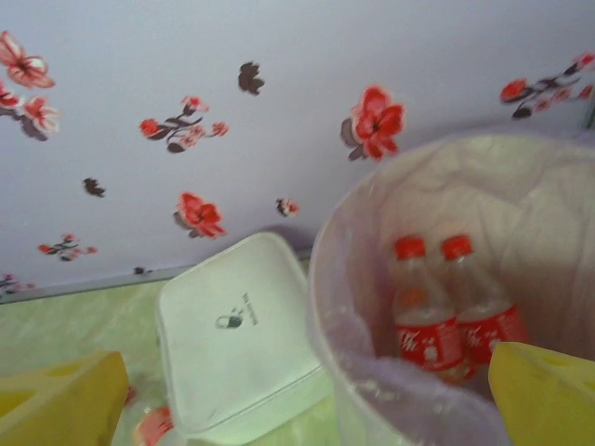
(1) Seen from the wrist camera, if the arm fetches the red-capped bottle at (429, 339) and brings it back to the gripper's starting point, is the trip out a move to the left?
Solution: no
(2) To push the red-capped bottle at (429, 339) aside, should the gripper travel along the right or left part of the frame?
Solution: right
